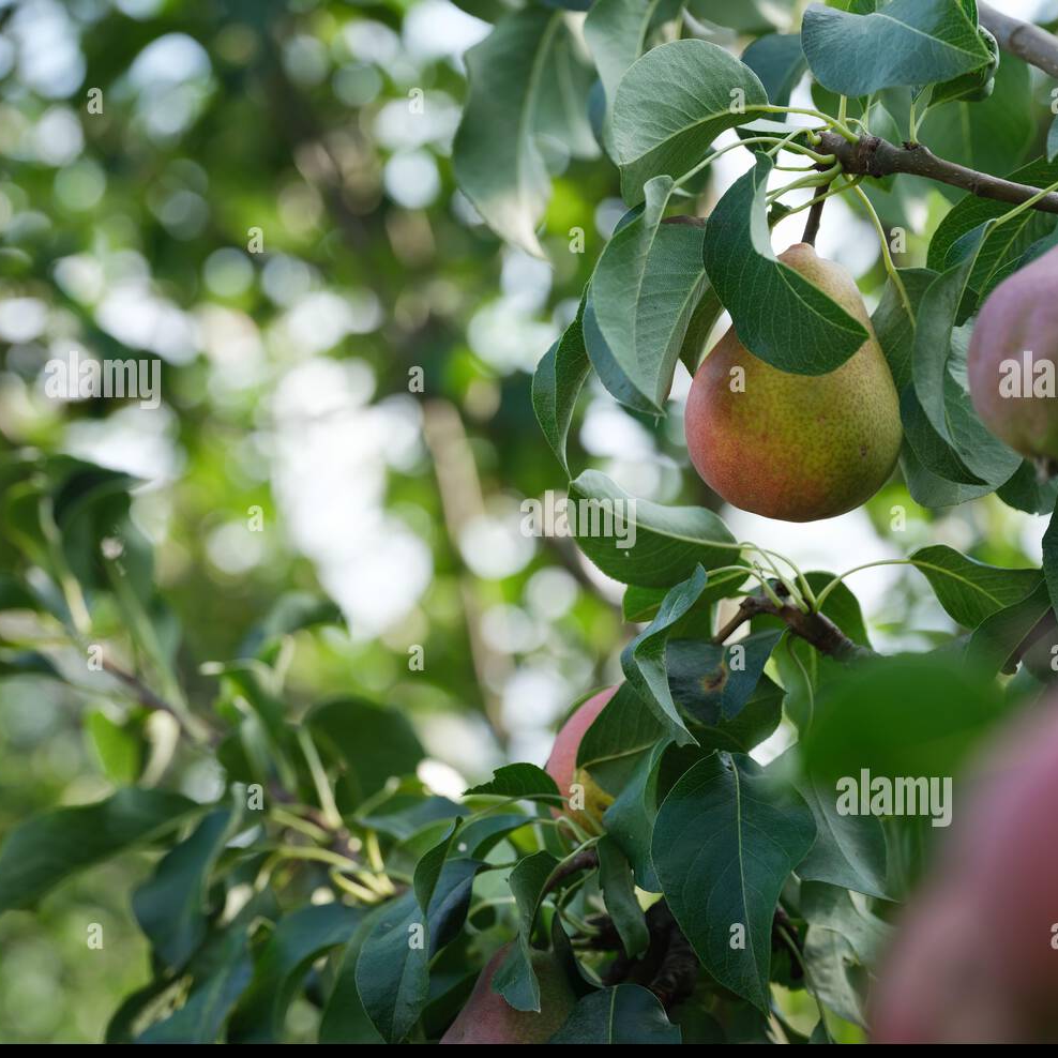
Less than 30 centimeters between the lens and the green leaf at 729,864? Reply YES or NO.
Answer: NO
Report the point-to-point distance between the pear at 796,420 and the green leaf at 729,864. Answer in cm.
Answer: 13.8 centimeters
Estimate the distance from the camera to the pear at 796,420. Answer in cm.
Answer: 64.6 centimeters
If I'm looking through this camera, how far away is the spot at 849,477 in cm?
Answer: 65.5 centimeters
